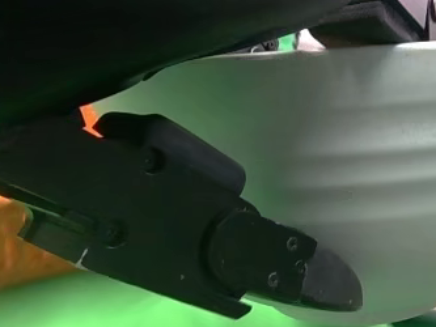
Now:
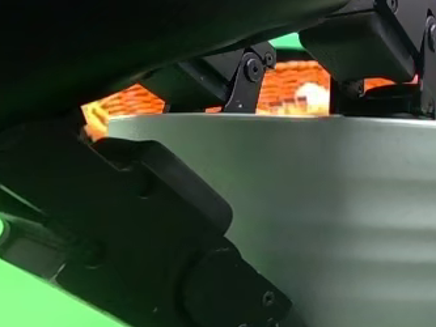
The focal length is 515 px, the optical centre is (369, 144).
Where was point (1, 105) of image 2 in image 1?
on the gripper
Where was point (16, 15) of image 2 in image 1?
on the gripper
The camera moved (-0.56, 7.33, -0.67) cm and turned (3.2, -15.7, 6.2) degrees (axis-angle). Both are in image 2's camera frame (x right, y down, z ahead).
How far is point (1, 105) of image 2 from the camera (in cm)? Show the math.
Match in image 1: it moves with the camera, so can't triangulate
Estimated depth ≈ 6.5 cm
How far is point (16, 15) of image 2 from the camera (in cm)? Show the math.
Match in image 1: it moves with the camera, so can't triangulate
Estimated depth ≈ 6.1 cm
